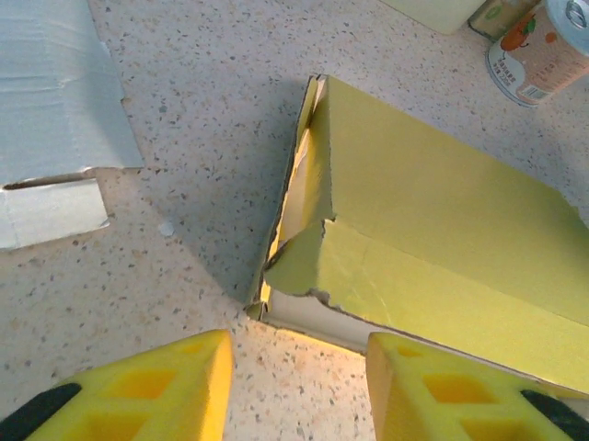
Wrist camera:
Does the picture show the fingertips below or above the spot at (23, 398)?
above
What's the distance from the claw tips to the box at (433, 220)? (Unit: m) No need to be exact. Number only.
0.09
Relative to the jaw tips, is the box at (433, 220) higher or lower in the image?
higher
